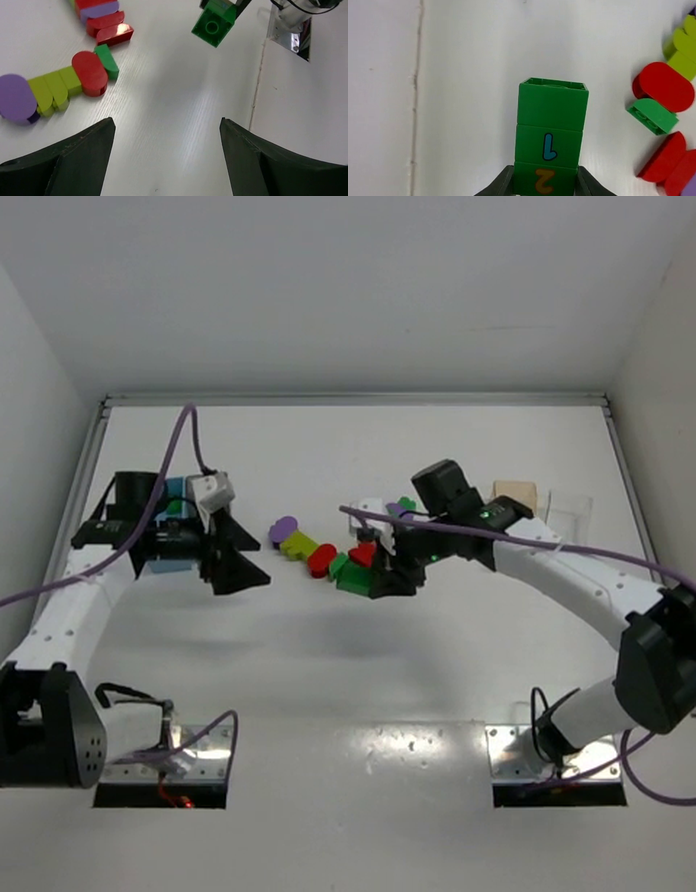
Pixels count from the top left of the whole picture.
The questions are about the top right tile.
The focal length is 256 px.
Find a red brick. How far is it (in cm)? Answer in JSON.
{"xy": [664, 85], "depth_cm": 26.6}
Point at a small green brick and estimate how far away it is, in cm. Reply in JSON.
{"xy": [653, 116], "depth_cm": 26.5}
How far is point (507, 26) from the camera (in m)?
0.314
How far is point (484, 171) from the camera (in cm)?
30.3
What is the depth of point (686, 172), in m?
0.257
